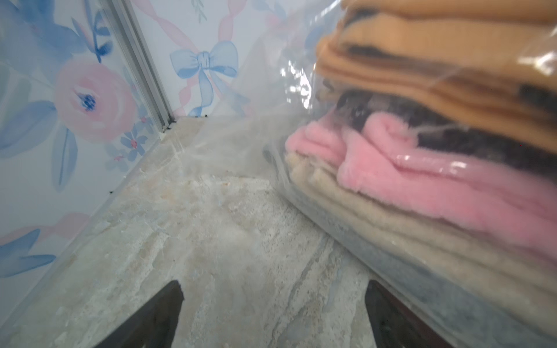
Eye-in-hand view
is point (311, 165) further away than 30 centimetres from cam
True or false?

false

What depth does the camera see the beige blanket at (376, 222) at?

~13.8 centimetres

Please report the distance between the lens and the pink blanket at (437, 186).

~11.7 centimetres

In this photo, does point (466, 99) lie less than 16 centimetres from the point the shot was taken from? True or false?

true

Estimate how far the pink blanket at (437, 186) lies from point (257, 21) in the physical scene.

~38.2 centimetres

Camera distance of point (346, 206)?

~14.7 centimetres

